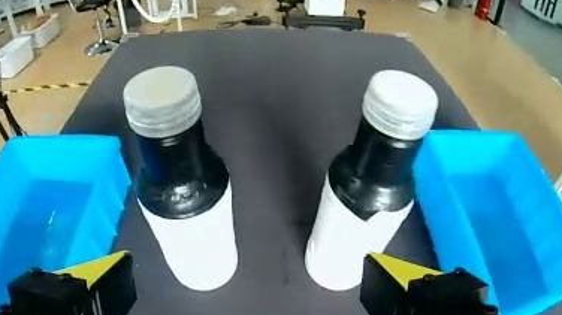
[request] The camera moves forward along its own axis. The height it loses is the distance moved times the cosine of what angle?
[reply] 44°
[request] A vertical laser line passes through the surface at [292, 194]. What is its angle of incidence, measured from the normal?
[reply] 0°
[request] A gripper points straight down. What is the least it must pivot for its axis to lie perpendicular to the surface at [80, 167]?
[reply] 87°
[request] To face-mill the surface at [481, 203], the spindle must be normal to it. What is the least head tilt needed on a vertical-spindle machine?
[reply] 2°
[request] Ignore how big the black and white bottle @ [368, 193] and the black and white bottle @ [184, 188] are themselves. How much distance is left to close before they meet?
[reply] 58 mm
